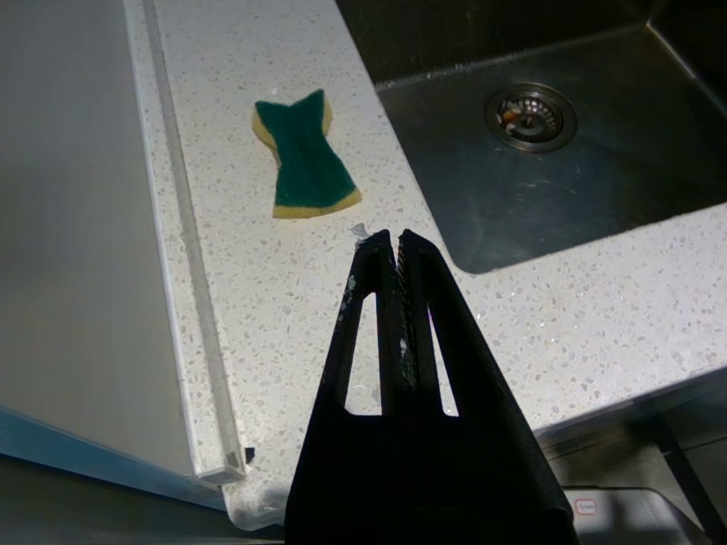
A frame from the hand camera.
- depth of the spot at (495,237) (centimetres): 60.7
- deeper of the spot at (642,399) and the spot at (145,283): spot at (642,399)
- larger camera distance the spot at (653,518) or the spot at (621,267): spot at (653,518)
- spatial distance the spot at (653,518) to the spot at (495,237) (centimetres): 63.6
